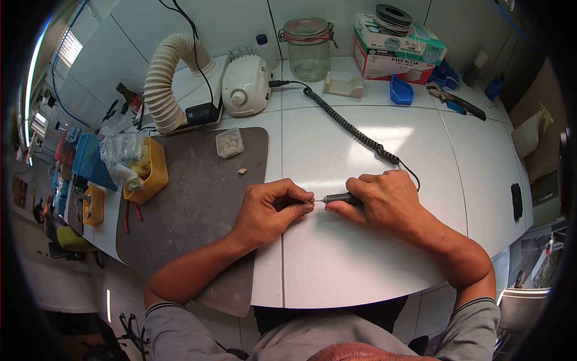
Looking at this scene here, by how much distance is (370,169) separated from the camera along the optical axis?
328 mm

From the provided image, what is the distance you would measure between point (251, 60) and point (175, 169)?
31.6 cm

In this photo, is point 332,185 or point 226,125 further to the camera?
point 226,125

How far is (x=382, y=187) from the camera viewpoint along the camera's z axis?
0.237 metres

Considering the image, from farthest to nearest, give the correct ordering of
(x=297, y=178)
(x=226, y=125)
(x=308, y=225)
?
1. (x=226, y=125)
2. (x=297, y=178)
3. (x=308, y=225)

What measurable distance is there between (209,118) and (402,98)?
1.454ft

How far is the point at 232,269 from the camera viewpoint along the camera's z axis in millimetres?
297

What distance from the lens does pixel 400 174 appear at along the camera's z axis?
0.802 ft

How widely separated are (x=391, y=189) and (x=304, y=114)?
241 mm

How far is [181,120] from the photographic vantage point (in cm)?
30.0

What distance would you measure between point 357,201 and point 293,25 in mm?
384

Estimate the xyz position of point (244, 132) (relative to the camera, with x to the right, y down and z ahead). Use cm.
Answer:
(-10.0, -9.1, 38.4)

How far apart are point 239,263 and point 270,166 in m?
0.191

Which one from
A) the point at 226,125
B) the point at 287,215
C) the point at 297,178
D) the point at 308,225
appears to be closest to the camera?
the point at 287,215

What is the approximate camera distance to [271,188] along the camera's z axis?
0.844 ft

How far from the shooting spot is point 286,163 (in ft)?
1.150

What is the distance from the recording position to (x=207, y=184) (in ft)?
1.174

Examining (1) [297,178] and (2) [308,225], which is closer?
(2) [308,225]

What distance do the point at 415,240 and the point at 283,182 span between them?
0.718ft

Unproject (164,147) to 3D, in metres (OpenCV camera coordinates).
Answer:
(-0.344, -0.075, 0.416)

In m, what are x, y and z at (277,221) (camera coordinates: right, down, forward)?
(-0.019, 0.066, 0.256)

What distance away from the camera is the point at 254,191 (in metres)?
0.254
